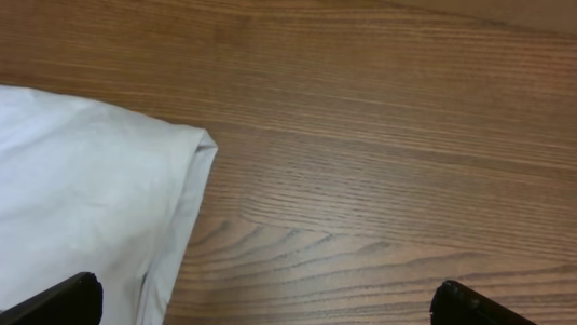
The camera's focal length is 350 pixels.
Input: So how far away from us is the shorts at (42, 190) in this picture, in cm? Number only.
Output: 24.8
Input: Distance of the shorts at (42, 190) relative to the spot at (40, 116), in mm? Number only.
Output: 61
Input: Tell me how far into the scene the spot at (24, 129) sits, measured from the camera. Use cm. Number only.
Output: 25.8
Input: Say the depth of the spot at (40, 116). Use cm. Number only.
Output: 26.3
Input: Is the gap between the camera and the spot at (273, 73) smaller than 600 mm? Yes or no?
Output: Yes.
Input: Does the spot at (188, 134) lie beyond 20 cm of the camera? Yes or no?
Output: Yes.
